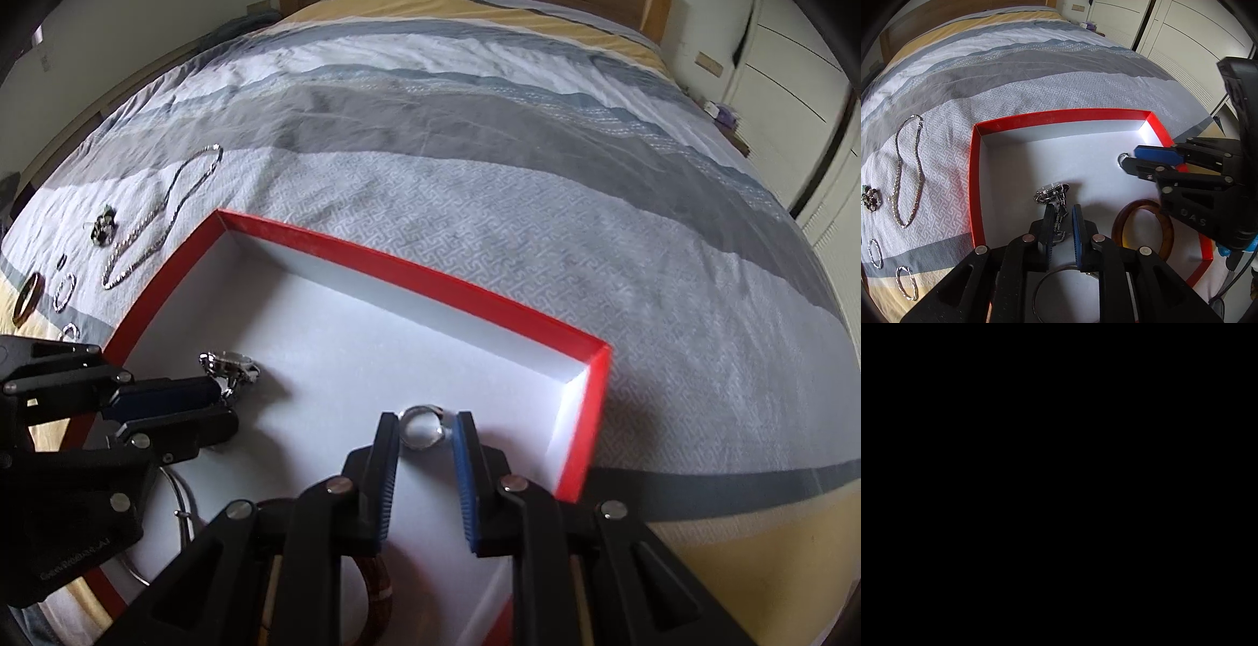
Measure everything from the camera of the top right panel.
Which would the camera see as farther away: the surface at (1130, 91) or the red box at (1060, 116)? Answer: That would be the surface at (1130, 91).
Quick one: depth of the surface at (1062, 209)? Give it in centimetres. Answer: 12.5 centimetres, roughly.
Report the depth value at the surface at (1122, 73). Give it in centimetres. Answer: Maybe 28.4 centimetres.
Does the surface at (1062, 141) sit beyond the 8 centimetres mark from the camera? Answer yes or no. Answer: Yes.
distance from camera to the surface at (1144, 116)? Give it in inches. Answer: Its depth is about 6.6 inches.
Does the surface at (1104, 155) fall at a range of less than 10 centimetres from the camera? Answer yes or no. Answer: No.
